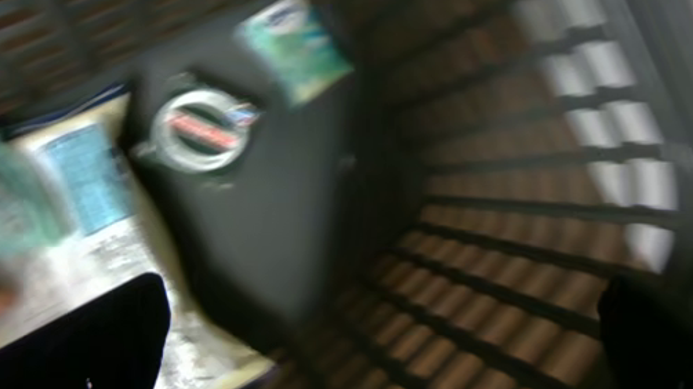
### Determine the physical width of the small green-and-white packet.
5.6 centimeters.

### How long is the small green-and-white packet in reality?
8.1 centimeters.

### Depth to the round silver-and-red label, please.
34.2 centimeters.

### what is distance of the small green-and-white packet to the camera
37.2 centimeters.

